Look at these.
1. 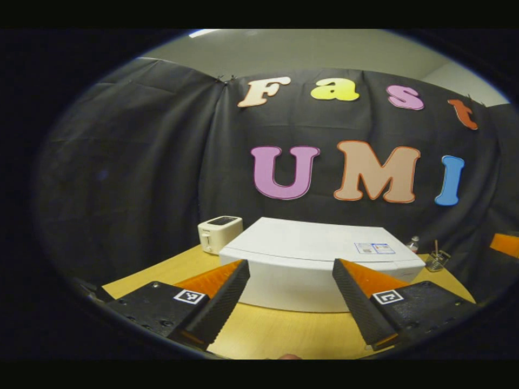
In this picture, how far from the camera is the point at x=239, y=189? 0.844 m.
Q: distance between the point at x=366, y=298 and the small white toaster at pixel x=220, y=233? 0.631 m.
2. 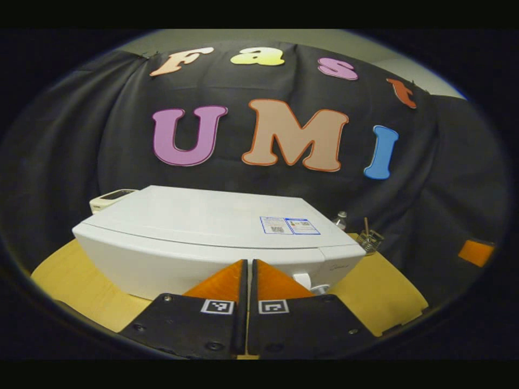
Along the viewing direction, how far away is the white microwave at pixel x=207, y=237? 0.175 m.
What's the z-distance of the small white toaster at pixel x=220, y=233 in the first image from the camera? 0.647 m.
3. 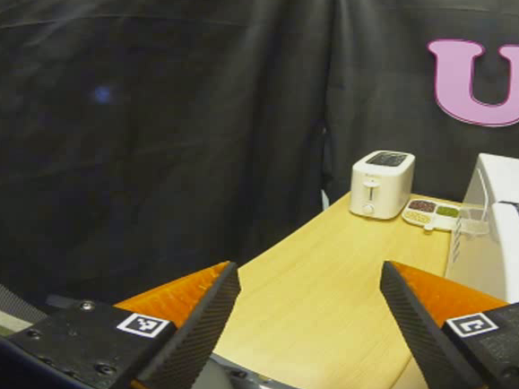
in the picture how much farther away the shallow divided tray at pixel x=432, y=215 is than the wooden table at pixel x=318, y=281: 0.134 m.
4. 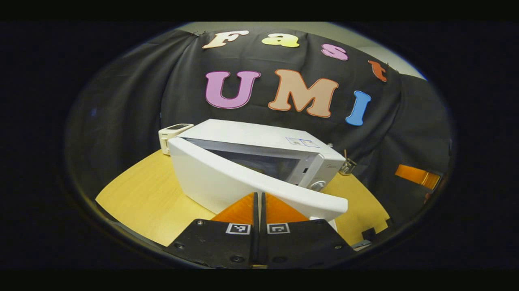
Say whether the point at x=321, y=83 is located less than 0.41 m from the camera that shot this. No.
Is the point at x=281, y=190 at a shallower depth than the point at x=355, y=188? Yes.
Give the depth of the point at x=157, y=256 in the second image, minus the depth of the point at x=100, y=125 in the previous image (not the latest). -0.396 m.
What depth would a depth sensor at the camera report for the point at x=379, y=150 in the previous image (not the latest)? 0.803 m.
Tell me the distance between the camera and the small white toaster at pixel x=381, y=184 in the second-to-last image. 0.615 m.
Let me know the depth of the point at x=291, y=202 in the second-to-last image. 0.957 m.
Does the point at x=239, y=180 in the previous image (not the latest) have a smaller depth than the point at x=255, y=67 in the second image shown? No.
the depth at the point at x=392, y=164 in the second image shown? 0.509 m.
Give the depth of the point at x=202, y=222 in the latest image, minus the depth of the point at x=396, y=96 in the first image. -0.389 m.
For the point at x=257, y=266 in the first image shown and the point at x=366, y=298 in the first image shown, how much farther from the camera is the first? 0.223 m.
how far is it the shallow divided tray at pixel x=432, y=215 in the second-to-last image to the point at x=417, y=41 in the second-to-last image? 0.563 m.
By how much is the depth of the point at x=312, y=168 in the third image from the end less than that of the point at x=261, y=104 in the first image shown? 0.212 m.
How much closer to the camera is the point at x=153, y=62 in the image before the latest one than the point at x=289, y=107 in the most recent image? 0.114 m.
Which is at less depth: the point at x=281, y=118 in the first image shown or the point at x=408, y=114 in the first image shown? The point at x=408, y=114 in the first image shown.
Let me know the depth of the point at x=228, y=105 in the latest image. 0.685 m.
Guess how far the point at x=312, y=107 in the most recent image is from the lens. 0.620 m.
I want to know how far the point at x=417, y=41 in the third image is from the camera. 0.608 m.
